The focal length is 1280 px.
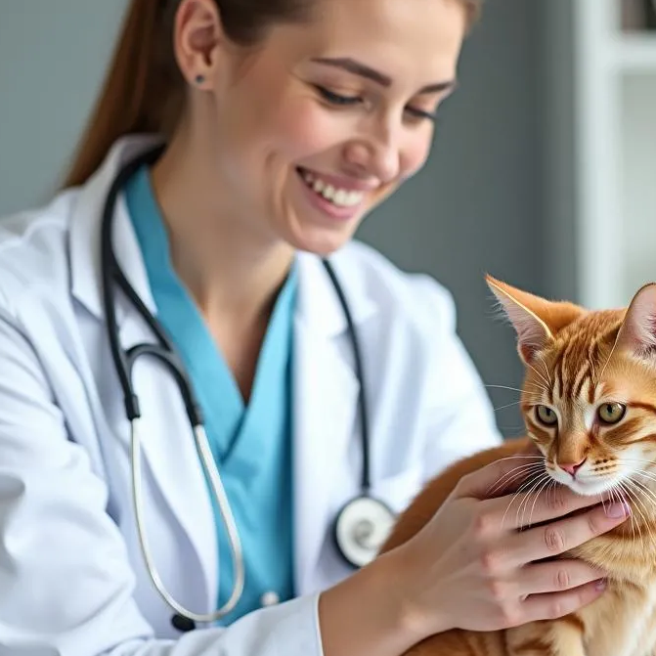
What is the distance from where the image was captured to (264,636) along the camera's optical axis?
1.14m

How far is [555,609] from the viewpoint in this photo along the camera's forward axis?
1.05 m

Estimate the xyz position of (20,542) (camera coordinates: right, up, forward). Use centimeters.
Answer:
(-28, -19, 118)

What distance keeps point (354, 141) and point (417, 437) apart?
0.38 m

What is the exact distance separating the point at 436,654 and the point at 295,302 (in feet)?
1.86

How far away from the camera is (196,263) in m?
1.56

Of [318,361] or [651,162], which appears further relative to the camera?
[651,162]

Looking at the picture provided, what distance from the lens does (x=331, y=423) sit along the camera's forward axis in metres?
1.50

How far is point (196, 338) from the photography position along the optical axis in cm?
149

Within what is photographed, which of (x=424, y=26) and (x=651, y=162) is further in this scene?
(x=651, y=162)

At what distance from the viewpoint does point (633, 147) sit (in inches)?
96.5

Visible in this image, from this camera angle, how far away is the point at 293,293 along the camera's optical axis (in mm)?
1599

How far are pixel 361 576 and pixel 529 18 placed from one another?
154cm

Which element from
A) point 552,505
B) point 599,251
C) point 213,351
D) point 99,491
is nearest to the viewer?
point 552,505

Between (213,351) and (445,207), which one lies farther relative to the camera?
(445,207)

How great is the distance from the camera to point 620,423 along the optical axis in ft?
3.35

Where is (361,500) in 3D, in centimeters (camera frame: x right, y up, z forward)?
(4, -19, 143)

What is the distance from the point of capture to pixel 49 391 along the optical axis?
1.33 m

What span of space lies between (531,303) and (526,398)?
88 millimetres

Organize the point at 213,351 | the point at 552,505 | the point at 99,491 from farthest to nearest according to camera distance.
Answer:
the point at 213,351 → the point at 99,491 → the point at 552,505

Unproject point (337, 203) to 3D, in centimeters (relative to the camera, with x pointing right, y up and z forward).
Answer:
(1, 14, 141)

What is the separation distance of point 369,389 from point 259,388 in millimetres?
143

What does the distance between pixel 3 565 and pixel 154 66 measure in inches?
27.5
